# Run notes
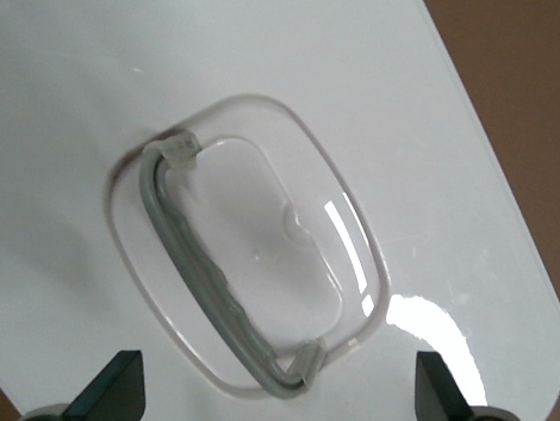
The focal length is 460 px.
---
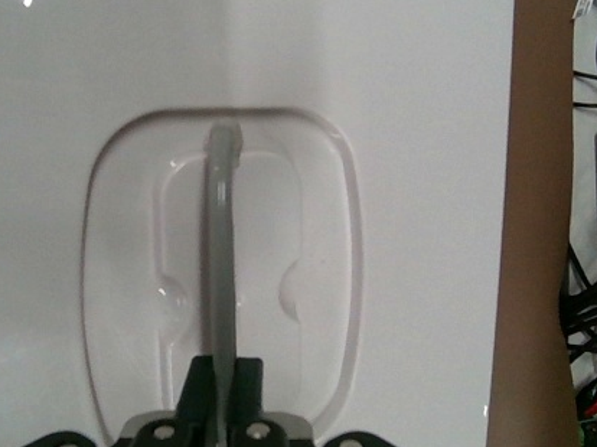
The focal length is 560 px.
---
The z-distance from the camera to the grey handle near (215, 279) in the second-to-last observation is 23.1 cm.
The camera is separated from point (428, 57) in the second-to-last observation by 23.3 cm.
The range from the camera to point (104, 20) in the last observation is 16.0 cm.
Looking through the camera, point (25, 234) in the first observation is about 22.8 cm away.
